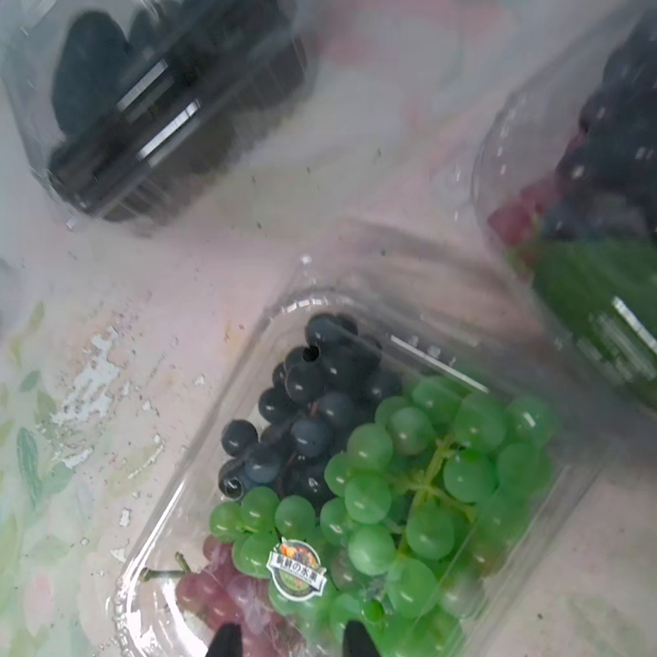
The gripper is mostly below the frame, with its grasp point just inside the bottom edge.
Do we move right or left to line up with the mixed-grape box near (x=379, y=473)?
right
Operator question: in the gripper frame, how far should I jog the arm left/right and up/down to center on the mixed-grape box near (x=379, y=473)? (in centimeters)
3.9 right / 2.1 down
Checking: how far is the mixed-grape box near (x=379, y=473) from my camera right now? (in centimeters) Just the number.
18.0
